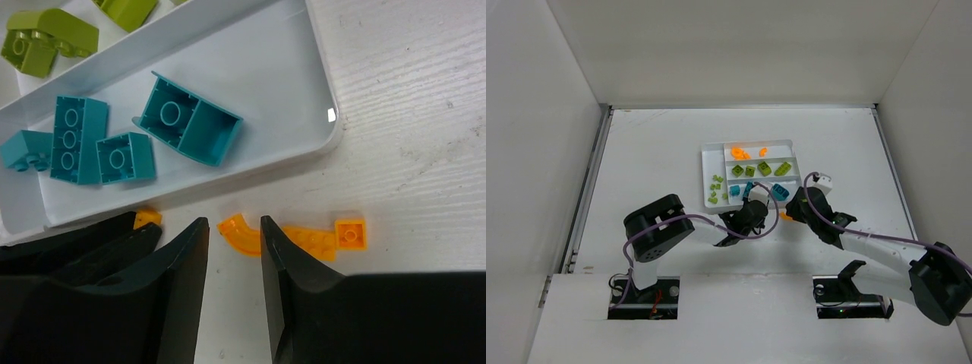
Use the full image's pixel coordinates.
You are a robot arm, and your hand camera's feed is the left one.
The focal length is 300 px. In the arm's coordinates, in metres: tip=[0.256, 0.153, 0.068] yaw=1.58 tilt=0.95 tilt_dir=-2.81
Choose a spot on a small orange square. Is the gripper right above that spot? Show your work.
Small orange square: at (349, 233)
Going straight down, the gripper lands at: (266, 214)
Offset right in the picture ≈ 0.051 m
Offset up in the picture ≈ -0.008 m
Picture right, in the arm's axes = (cos(yaw), sin(yaw)) = (cos(1.58), sin(1.58)) = (-0.009, 1.000)
Picture up, in the arm's axes = (-sin(yaw), cos(yaw)) = (-1.000, -0.009)
Move = offset right · picture right + offset up · picture up = 0.051 · (-0.009, 1.000) + (-0.008) · (-1.000, -0.009) = (0.008, 0.051) m
New position = tip + move = (0.256, 0.153) + (0.008, 0.051) = (0.264, 0.204) m
Length of the move = √(0.008² + 0.051²) = 0.052 m
Lined up (within 0.02 m)? 0.052 ≥ 0.02, so no
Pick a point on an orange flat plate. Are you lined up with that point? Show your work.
Orange flat plate: at (312, 239)
Going straight down, the gripper lands at: (266, 214)
Offset right in the picture ≈ 0.031 m
Offset up in the picture ≈ -0.013 m
Picture right, in the arm's axes = (cos(yaw), sin(yaw)) = (cos(1.58), sin(1.58)) = (-0.009, 1.000)
Picture up, in the arm's axes = (-sin(yaw), cos(yaw)) = (-1.000, -0.009)
Move = offset right · picture right + offset up · picture up = 0.031 · (-0.009, 1.000) + (-0.013) · (-1.000, -0.009) = (0.013, 0.031) m
New position = tip + move = (0.256, 0.153) + (0.013, 0.031) = (0.269, 0.184) m
Length of the move = √(0.013² + 0.031²) = 0.034 m
Lined up (within 0.02 m)? 0.034 ≥ 0.02, so no
